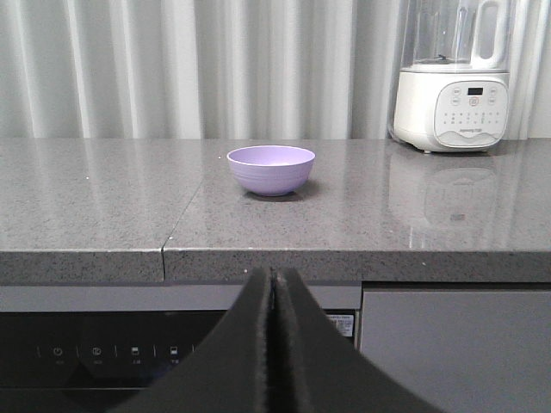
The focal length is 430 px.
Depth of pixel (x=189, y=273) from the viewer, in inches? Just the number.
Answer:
19
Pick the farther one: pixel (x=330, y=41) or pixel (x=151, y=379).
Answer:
pixel (x=330, y=41)
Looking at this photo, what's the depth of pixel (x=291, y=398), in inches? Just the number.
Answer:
3
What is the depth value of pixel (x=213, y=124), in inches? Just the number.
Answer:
43
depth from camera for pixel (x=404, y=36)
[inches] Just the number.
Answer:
40
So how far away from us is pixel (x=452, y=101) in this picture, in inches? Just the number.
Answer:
33
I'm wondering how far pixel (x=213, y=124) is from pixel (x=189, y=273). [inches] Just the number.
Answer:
26
